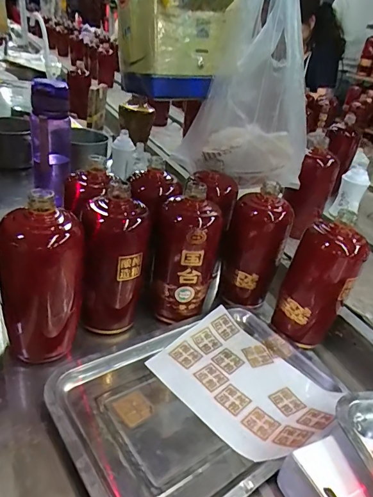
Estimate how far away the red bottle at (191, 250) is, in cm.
50.5
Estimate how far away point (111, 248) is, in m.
0.430
